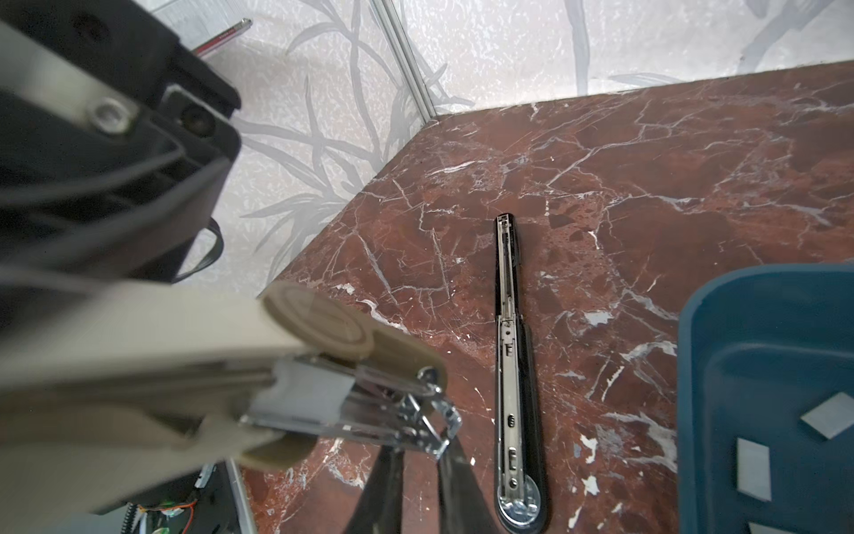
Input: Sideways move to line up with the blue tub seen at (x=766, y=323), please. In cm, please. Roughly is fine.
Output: 22 cm to the right
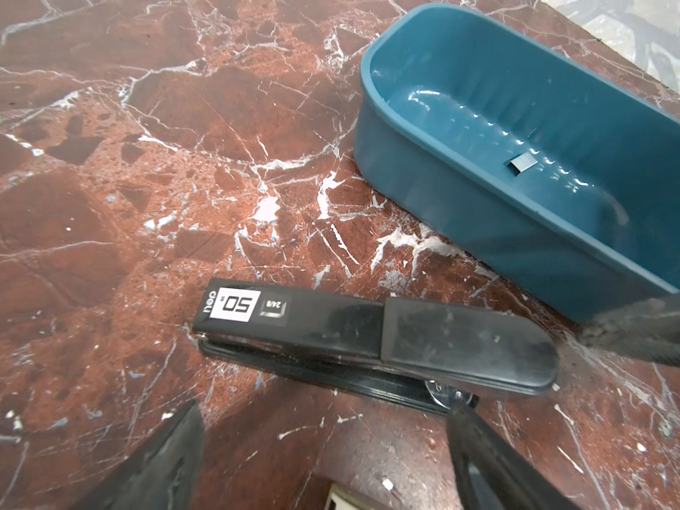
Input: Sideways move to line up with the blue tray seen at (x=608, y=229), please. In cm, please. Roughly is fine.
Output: 23 cm to the right
